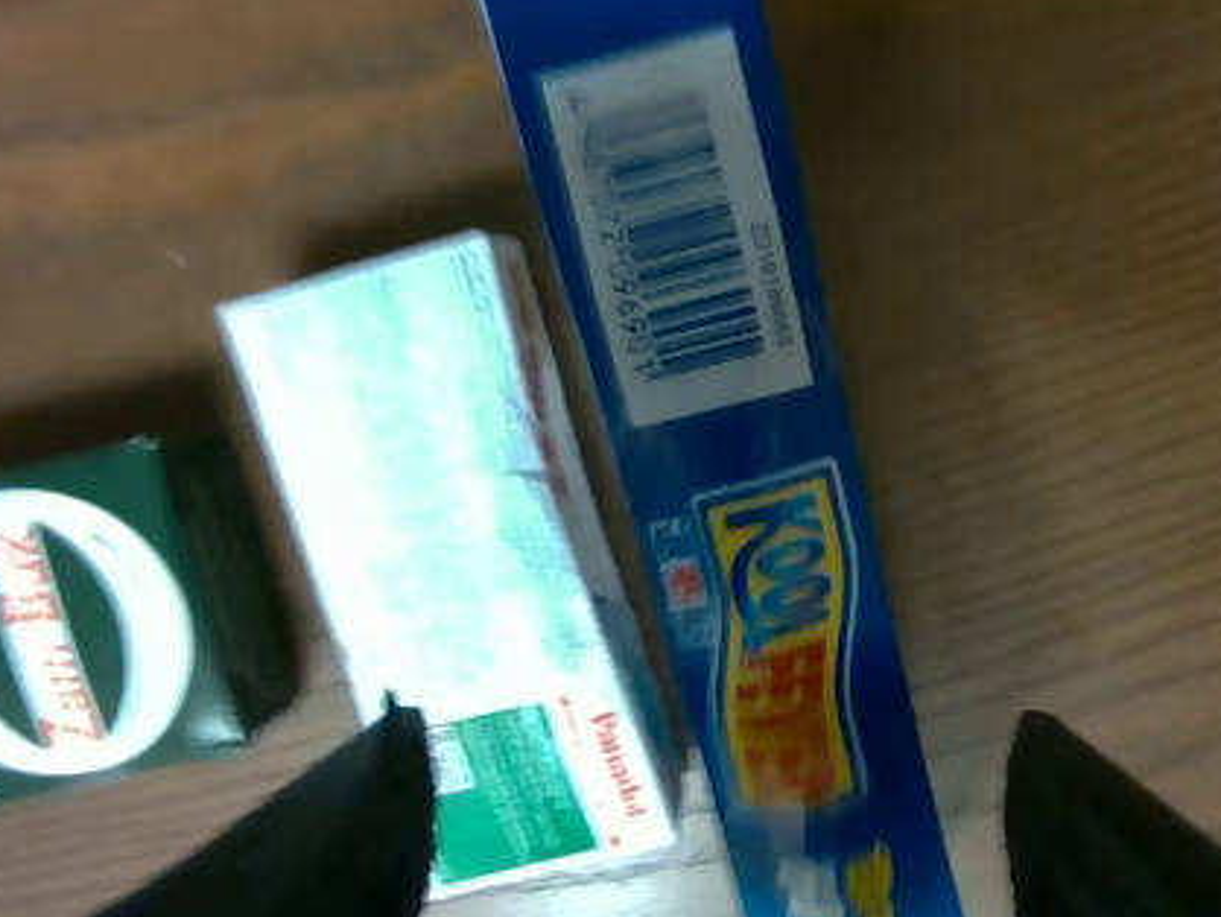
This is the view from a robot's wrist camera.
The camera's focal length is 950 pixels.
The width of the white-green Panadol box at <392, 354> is 53 mm.
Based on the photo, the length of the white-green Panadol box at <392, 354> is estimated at 118 mm.
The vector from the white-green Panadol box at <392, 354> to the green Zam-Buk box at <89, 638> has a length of 80 mm.
